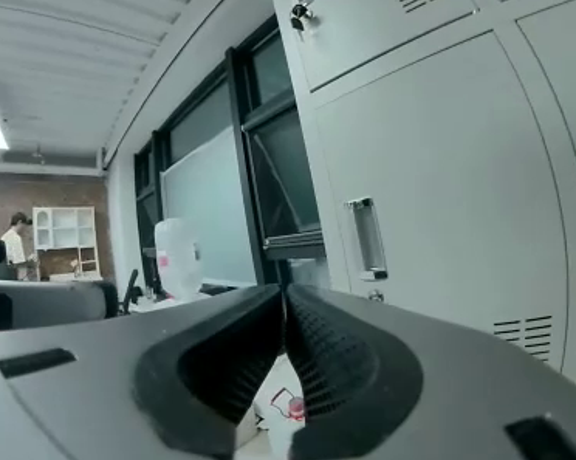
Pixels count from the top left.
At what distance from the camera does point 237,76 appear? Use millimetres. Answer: It's roughly 1489 millimetres from the lens.
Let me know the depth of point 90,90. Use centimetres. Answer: About 181.2 centimetres.
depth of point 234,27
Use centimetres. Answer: Its depth is about 126.2 centimetres.
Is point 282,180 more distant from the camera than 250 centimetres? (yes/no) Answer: No
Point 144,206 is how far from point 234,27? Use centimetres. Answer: Around 292.2 centimetres, point to point.
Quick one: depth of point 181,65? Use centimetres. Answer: The depth is 159.9 centimetres.
